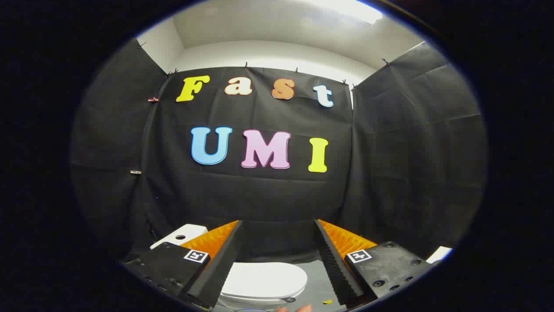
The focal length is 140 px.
Depth to point (265, 101), please.
(A) 202 cm
(B) 61 cm
(C) 368 cm
(D) 111 cm
D
Point (265, 101) and point (237, 99): distance?
(A) 24 cm
(B) 9 cm
(C) 5 cm
(D) 14 cm
A
Of point (237, 99) and point (363, 72), is the latter farther from the camera?
(A) No
(B) Yes
B
Please tell me the depth of point (242, 83) as seen from the camera.
(A) 109 cm
(B) 188 cm
A
